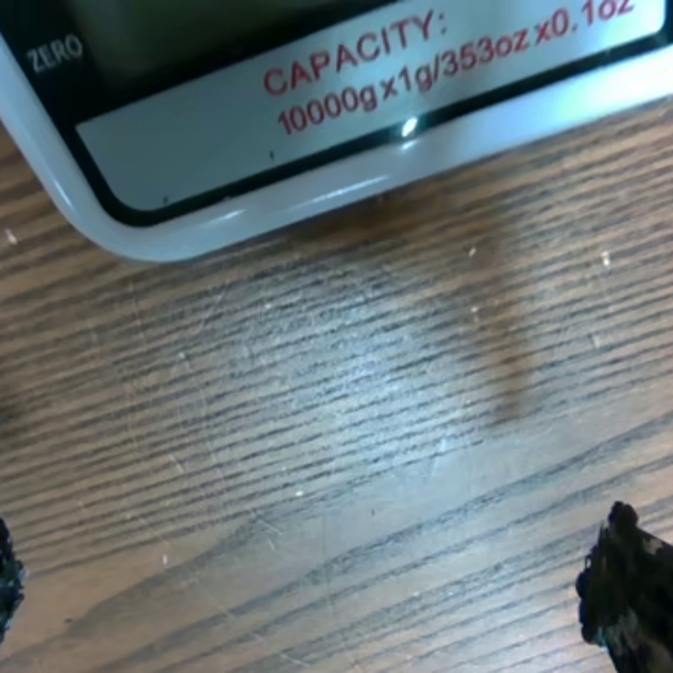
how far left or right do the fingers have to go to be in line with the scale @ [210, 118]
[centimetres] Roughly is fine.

left: 1 cm

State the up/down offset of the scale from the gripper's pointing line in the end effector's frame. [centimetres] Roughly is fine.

up: 6 cm

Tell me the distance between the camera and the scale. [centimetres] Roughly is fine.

about 7 cm

